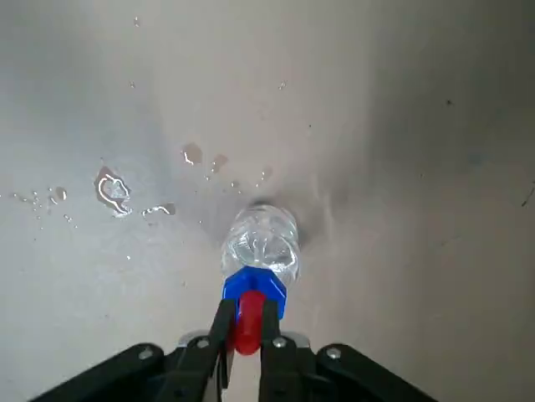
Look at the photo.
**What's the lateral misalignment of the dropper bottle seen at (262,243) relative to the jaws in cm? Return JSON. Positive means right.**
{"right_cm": 0.4}

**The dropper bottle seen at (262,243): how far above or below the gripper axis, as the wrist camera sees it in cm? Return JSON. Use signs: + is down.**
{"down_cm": -2.0}

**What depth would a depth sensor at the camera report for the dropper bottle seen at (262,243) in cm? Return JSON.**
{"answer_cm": 21.6}

